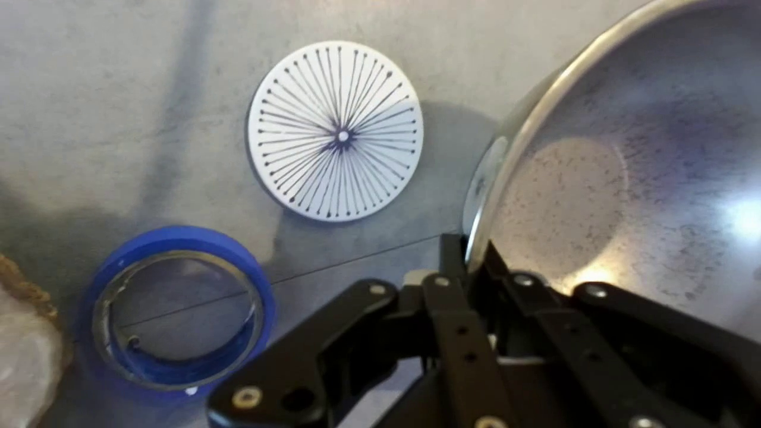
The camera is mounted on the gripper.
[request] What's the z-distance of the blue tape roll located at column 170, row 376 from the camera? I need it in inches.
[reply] 9.8in
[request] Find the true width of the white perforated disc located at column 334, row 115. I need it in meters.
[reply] 0.104m
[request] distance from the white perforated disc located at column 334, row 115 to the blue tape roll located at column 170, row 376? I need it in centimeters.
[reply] 17.6cm
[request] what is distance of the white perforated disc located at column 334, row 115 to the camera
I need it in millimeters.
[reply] 249mm
